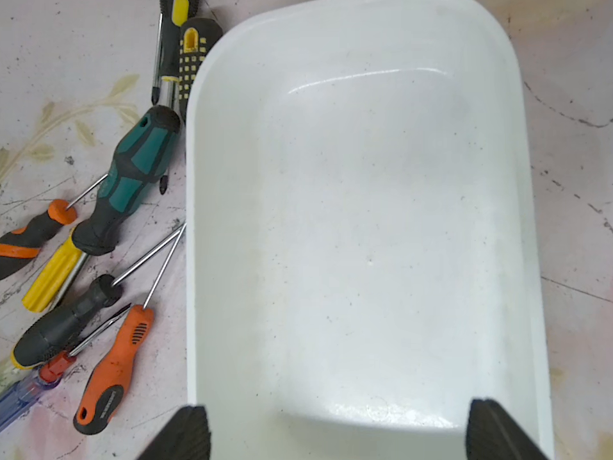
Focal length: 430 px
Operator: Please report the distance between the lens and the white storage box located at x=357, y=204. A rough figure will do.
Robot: It's roughly 10 inches from the lens.
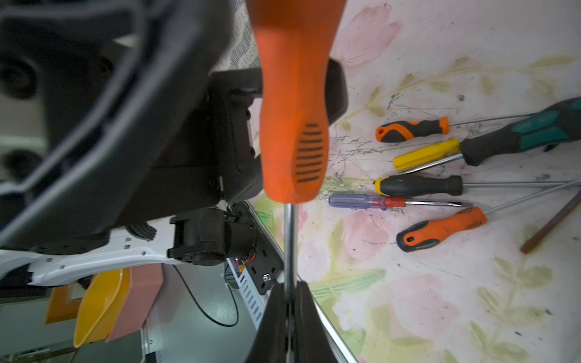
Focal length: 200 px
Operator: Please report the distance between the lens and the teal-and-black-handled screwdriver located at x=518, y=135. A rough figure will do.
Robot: It's roughly 7 inches from the lens.
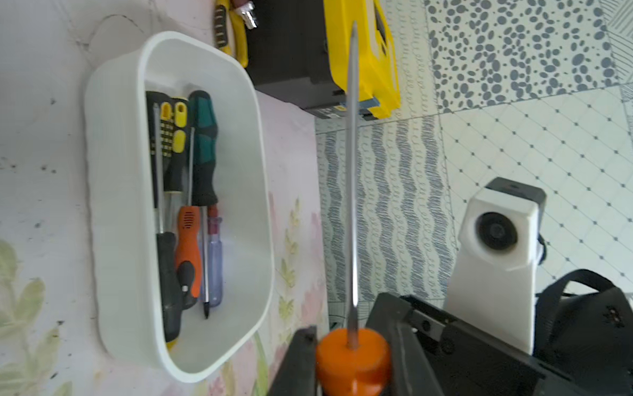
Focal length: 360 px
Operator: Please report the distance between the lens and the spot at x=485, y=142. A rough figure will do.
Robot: It's roughly 28 inches from the lens.
